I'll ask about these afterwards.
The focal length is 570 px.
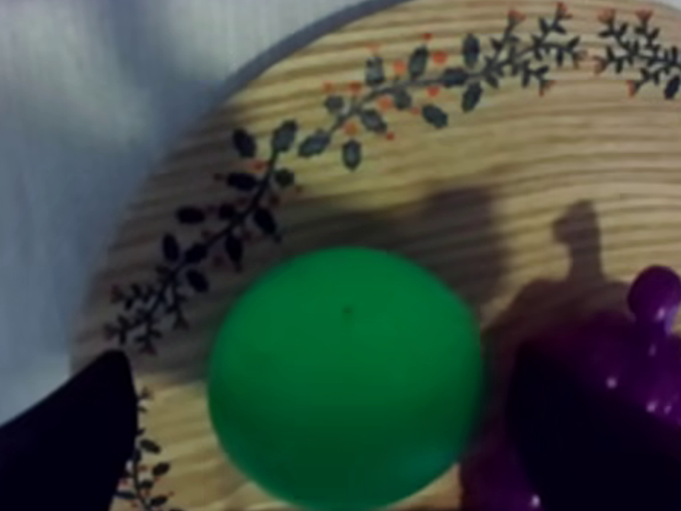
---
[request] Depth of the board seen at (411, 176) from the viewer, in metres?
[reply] 0.155 metres
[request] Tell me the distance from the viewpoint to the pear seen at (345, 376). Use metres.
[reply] 0.127 metres
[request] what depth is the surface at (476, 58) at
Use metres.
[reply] 0.140 metres
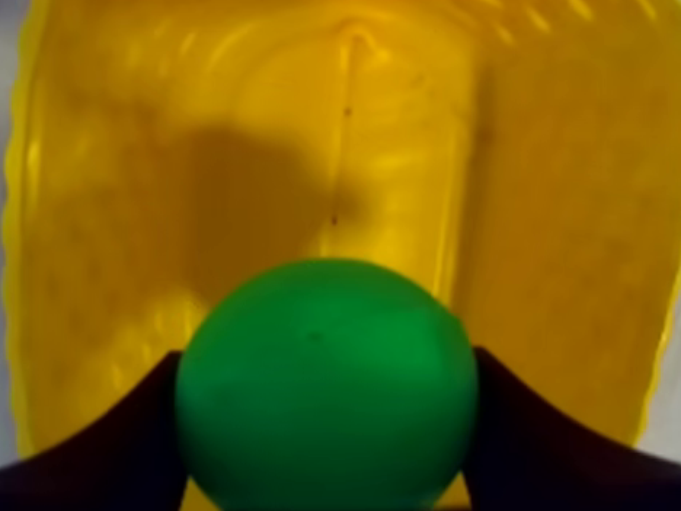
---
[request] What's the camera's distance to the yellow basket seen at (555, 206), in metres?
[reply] 0.201 metres
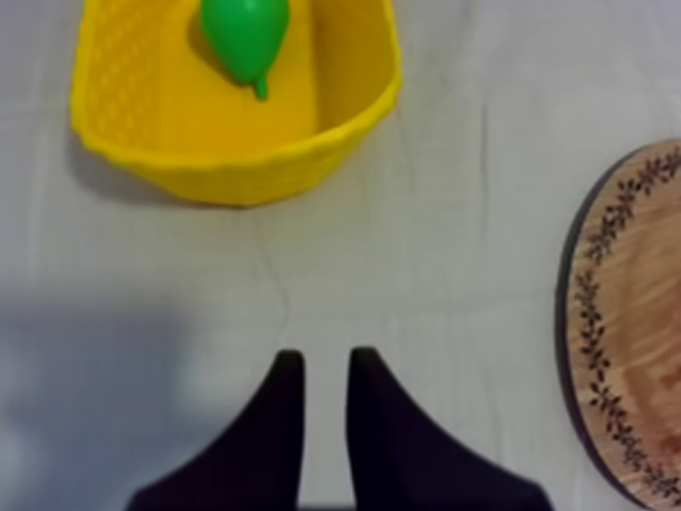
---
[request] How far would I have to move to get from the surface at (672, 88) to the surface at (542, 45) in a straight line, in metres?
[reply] 0.139 metres
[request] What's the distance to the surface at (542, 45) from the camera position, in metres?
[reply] 0.455 metres
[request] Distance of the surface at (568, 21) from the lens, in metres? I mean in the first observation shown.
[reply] 0.135 metres
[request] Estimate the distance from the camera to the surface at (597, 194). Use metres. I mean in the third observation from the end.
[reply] 0.164 metres
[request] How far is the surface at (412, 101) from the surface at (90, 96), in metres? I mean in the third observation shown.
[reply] 0.247 metres
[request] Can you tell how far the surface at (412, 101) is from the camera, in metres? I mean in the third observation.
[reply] 0.440 metres
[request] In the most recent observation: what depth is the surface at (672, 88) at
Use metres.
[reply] 0.450 metres
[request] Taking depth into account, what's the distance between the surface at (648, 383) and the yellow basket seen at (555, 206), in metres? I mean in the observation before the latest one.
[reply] 0.077 metres
